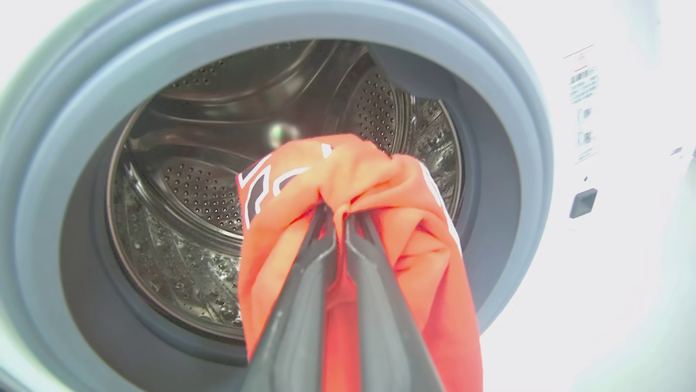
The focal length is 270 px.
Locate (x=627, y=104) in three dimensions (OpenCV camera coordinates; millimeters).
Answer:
(187, -57, 170)

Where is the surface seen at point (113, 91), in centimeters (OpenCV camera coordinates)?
(-9.2, -3.9, 10.3)

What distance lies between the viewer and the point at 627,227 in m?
0.219

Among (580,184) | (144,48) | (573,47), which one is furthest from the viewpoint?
(580,184)

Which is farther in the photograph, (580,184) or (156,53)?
(580,184)

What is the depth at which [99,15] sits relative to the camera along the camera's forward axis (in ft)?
0.298

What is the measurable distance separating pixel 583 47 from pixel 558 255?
6.57 inches

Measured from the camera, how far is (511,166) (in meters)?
0.197

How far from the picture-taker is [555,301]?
0.256 m

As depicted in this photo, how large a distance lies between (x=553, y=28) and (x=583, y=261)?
20.8 cm

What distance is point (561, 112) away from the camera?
0.534 feet

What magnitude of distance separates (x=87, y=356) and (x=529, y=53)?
0.311 meters

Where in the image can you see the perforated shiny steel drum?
(191, 191)

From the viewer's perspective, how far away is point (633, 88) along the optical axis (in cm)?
16.3

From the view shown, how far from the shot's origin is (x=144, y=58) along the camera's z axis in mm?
100

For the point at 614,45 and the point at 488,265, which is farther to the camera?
the point at 488,265

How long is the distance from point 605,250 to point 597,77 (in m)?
0.164

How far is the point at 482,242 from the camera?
0.255 metres
